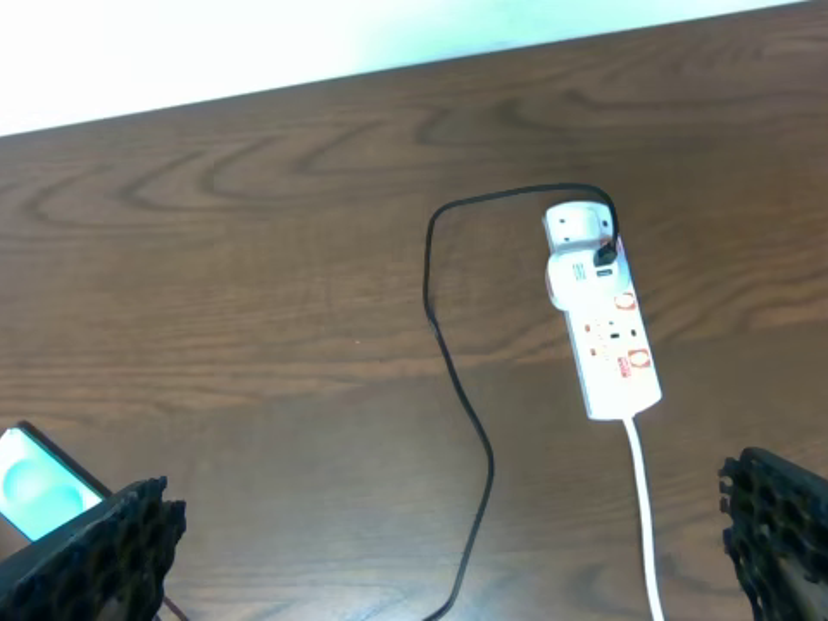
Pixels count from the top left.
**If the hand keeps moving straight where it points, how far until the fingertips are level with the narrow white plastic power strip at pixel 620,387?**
Roughly 347mm.

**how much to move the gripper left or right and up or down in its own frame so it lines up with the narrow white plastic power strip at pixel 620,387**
It's 165mm to the right and 196mm down.

